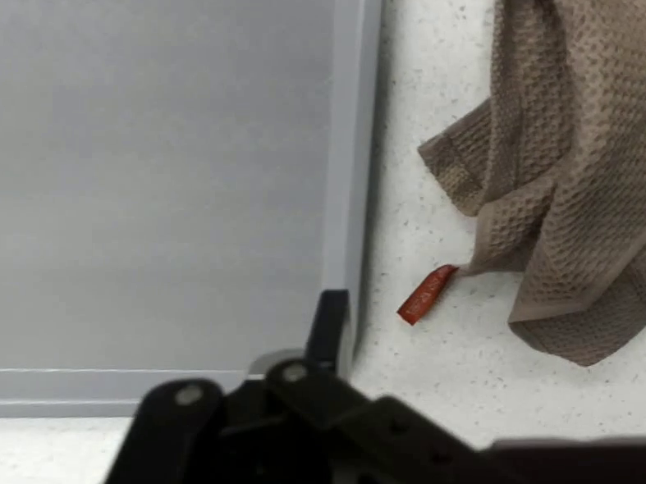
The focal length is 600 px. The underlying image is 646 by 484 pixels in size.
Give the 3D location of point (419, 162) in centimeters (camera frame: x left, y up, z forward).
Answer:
(-5.2, 4.2, 31.5)

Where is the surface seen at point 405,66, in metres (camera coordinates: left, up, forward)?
(-0.042, 0.088, 0.296)

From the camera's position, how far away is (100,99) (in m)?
0.298

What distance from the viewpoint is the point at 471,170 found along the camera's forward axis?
313 millimetres

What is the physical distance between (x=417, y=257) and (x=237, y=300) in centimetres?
10.2

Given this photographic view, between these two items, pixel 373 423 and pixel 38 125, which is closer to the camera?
pixel 373 423

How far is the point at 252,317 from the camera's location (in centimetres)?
34.2

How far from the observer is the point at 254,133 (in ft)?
1.002

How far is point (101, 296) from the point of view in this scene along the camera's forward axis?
335mm

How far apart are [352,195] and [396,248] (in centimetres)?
4.9

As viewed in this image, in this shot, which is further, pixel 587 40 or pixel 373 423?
pixel 587 40

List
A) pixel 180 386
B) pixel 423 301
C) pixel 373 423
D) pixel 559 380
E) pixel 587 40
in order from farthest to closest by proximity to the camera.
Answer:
pixel 559 380, pixel 423 301, pixel 587 40, pixel 180 386, pixel 373 423

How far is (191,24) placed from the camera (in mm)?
287

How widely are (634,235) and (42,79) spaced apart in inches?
11.37

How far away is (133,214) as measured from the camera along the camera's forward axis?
319mm

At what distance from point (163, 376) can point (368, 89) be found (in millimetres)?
197

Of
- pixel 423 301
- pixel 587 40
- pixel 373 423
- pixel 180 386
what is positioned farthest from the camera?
pixel 423 301

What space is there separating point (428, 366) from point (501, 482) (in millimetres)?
291

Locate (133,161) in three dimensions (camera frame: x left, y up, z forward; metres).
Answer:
(0.092, 0.040, 0.309)

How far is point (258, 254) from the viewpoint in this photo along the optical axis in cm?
32.9

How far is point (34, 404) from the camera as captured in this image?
0.343 meters

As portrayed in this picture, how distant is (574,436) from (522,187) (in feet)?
0.639

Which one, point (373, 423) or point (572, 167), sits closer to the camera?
point (373, 423)
